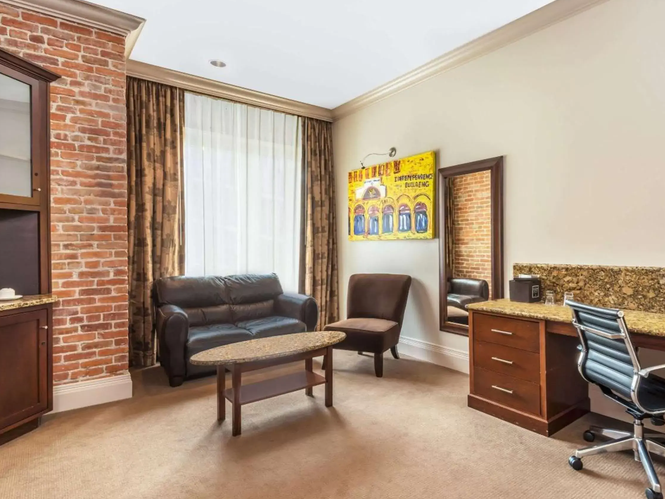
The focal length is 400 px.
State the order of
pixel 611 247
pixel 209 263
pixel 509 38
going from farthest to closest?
pixel 209 263 > pixel 509 38 > pixel 611 247

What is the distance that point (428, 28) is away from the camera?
3272mm

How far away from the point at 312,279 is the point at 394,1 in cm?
329

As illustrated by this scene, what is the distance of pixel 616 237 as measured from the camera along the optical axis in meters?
2.59

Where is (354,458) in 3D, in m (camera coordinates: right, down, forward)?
(0.14, 1.21, 2.32)

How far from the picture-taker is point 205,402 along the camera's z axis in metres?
3.30

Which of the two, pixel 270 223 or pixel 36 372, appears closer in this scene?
pixel 36 372

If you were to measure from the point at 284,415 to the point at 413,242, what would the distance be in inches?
87.5

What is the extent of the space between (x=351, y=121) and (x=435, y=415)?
146 inches

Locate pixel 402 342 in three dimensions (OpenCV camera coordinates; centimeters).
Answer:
(81, 105, 447)

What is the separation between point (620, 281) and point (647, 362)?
1.76ft

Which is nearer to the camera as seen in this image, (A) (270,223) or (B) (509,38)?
(B) (509,38)

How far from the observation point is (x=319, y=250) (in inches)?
210

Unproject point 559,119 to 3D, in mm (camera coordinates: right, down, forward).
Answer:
(1770, -1011, 2907)

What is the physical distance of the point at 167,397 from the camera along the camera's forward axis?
3442 millimetres

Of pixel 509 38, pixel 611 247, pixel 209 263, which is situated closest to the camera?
pixel 611 247

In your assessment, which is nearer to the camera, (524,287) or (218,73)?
(524,287)

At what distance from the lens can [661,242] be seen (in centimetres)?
237

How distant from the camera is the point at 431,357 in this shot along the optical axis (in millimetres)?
4104

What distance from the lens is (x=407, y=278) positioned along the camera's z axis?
13.6ft

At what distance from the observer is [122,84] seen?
3.50 meters

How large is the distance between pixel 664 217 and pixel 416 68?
2644 millimetres

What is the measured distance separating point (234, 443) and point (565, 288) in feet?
8.43
